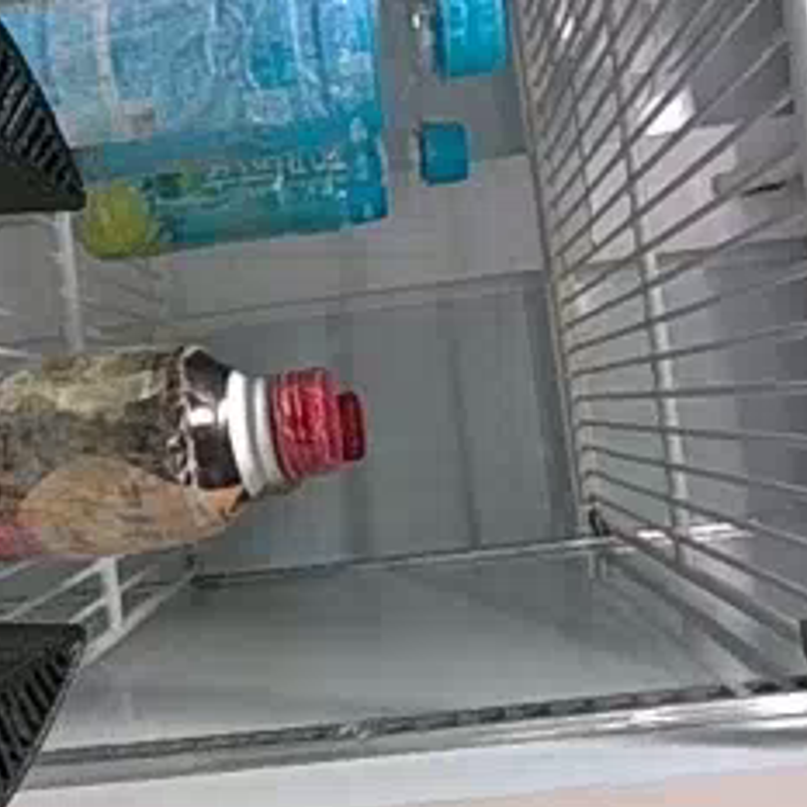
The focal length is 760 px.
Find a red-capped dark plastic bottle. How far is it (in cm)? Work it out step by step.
Pixel: (105, 455)
Opposite edges: (134, 351), (160, 547)
Size in pixels = sqrt((160 - 134)^2 + (547 - 351)^2) = 198 px
Actual size ≈ 6.5 cm
Distance = focal length * actual size / size in pixels = 760 * 6.5 / 198 = 24.9 cm
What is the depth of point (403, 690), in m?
0.274
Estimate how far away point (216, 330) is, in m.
0.556
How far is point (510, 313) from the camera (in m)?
0.549
